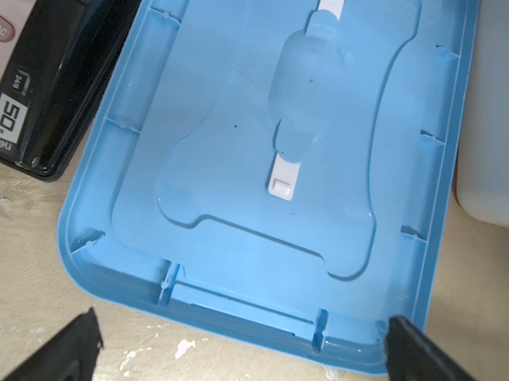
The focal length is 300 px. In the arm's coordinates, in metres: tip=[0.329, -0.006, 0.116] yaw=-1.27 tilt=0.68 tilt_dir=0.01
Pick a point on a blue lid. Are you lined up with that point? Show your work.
Blue lid: pixel (250, 80)
Going straight down, the gripper lands at: (203, 279)
Error right in the picture ≈ 0.031 m
Error up in the picture ≈ 0.126 m
Picture right, in the arm's axes = (cos(yaw), sin(yaw)) = (cos(-1.27), sin(-1.27)) = (0.296, -0.955)
Picture up, in the arm's axes = (-sin(yaw), cos(yaw)) = (0.955, 0.296)
Move = error right * picture right + error up * picture up = 0.031 * (0.296, -0.955) + 0.126 * (0.955, 0.296) = (0.130, 0.008) m
Goal = tip + move = (0.329, -0.006) + (0.130, 0.008) = (0.459, 0.002) m
Length of the move = sqrt(0.130^2 + 0.008^2) = 0.130 m
Lined up (within 0.02 m)? 0.130 >= 0.02, so no
